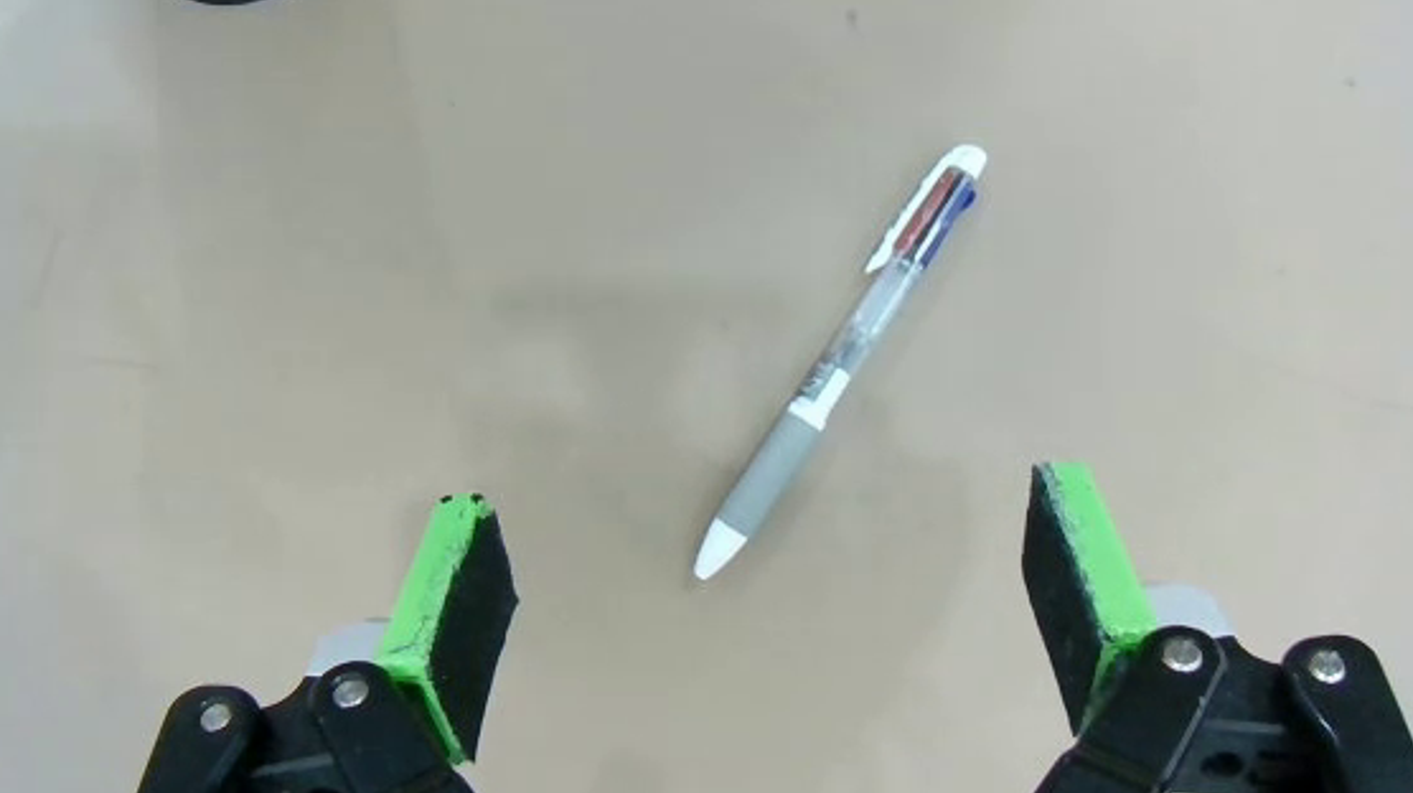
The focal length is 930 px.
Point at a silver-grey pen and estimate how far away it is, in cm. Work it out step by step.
Position in the image: (847, 364)
Edges: (697, 575), (975, 146)
Size in the image = √((975 - 697)² + (575 - 146)²) = 511 px
Actual size ≈ 14.1 cm
Depth = focal length × actual size / size in the image = 930 × 14.1 / 511 = 25.7 cm
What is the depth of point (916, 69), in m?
0.262
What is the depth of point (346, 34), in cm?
24.1
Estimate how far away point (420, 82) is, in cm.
24.3
